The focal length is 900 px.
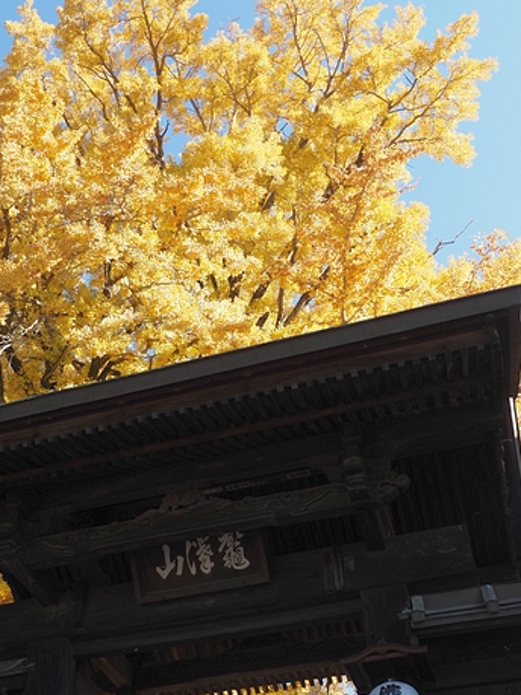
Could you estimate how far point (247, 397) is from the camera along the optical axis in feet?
25.3

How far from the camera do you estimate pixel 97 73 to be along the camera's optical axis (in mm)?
19273

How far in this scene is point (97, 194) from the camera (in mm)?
13654

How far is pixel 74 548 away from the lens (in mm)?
8325

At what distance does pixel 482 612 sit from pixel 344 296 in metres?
8.13

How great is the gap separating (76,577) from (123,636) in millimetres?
814

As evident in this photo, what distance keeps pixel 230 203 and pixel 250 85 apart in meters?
5.00

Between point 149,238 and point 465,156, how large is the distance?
687cm

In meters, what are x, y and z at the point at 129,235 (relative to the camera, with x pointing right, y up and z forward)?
(-1.98, 1.68, 13.58)

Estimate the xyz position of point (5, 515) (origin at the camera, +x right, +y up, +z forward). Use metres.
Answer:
(-2.54, -1.67, 8.66)

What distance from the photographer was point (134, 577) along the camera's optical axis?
27.6 feet

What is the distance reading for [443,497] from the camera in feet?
28.9

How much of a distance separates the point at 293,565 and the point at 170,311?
566 centimetres

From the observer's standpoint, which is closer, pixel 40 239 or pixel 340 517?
pixel 340 517

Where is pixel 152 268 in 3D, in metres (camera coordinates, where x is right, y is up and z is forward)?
(-1.60, 1.15, 13.24)

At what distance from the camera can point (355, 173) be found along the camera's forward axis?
1589 centimetres

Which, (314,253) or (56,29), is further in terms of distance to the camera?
(56,29)

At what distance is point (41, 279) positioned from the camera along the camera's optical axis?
1434 centimetres

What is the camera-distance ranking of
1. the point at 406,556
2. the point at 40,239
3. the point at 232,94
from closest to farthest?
1. the point at 406,556
2. the point at 40,239
3. the point at 232,94

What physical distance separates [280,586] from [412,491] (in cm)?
165

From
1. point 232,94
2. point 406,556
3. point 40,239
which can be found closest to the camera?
point 406,556

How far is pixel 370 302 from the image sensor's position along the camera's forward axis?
14.4 m

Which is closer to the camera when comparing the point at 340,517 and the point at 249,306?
the point at 340,517
